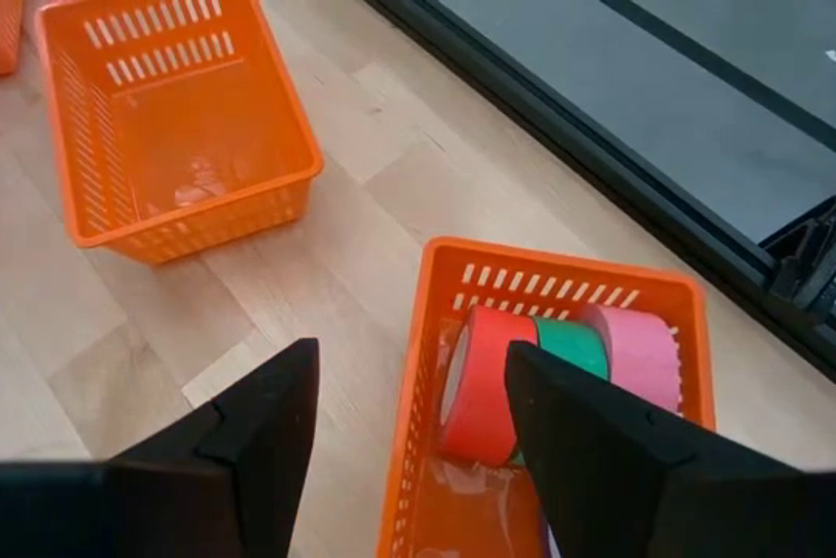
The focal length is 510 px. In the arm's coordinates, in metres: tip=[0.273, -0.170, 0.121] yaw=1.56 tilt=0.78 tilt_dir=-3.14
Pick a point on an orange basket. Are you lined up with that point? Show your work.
Orange basket: at (189, 157)
Where the gripper would land if lowered straight down: (404, 420)
Gap right in the image ≈ -0.120 m
Gap up in the image ≈ 0.157 m
Image right, in the arm's axes = (cos(yaw), sin(yaw)) = (cos(1.56), sin(1.56)) = (0.011, 1.000)
Image up, in the arm's axes = (-sin(yaw), cos(yaw)) = (-1.000, 0.011)
Move = gap right × image right + gap up × image up = -0.120 × (0.011, 1.000) + 0.157 × (-1.000, 0.011) = (-0.158, -0.118) m
Target = tip + move = (0.273, -0.170) + (-0.158, -0.118) = (0.115, -0.288) m
Length of the move = √((-0.158)² + (-0.118)²) = 0.197 m
Lined up (within 0.02 m)? 0.197 ≥ 0.02, so no
